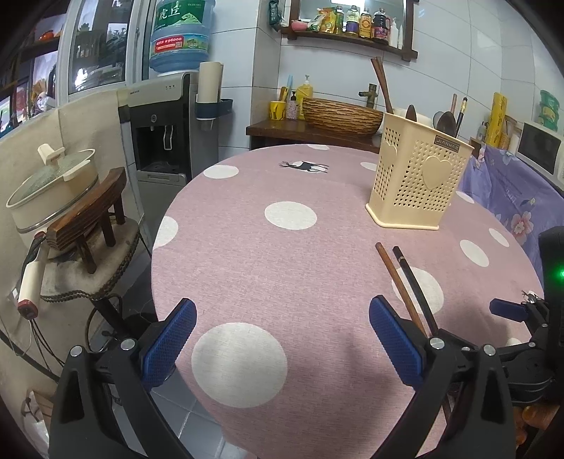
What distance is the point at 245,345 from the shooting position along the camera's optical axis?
0.480 ft

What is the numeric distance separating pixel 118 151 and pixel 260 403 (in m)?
1.016

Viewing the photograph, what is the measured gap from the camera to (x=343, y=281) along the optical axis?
20.4 centimetres

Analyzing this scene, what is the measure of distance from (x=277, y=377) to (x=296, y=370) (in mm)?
15

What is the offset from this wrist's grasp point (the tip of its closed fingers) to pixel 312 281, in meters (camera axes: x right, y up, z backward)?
(0.028, -0.008, -0.072)

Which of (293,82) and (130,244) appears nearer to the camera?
(130,244)

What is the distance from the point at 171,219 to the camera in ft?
0.865

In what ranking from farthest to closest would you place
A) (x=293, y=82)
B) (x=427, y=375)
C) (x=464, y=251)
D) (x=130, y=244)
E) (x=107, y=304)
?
(x=293, y=82) → (x=107, y=304) → (x=130, y=244) → (x=464, y=251) → (x=427, y=375)

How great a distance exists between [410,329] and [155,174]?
0.990 metres

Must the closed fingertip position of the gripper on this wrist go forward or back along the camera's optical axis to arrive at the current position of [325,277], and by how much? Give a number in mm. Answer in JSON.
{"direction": "forward", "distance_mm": 78}

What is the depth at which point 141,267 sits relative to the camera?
1.013m

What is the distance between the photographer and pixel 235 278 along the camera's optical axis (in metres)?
0.198

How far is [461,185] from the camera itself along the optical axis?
0.657 m

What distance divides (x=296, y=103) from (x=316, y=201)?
0.924m

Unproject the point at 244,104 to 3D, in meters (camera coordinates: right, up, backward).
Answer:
(-0.171, 0.587, -0.820)

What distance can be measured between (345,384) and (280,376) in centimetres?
4.8

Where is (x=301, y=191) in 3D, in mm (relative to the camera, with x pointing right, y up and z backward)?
(31, 74, -350)

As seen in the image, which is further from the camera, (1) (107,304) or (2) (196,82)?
(2) (196,82)

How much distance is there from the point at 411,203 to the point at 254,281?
9.43 inches

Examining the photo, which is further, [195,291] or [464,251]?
[464,251]

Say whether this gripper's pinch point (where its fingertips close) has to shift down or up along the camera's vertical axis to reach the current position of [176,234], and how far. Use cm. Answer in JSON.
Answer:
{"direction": "up", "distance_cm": 3.8}

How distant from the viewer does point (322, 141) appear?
0.792m

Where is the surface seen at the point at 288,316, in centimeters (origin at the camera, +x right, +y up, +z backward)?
(0.5, -6.5, -17.1)

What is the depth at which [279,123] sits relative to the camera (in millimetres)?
936

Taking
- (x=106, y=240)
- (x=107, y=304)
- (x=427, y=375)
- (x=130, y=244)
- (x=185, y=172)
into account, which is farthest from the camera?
(x=185, y=172)

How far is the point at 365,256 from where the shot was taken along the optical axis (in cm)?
23.7

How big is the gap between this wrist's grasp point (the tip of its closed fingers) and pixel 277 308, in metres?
0.052
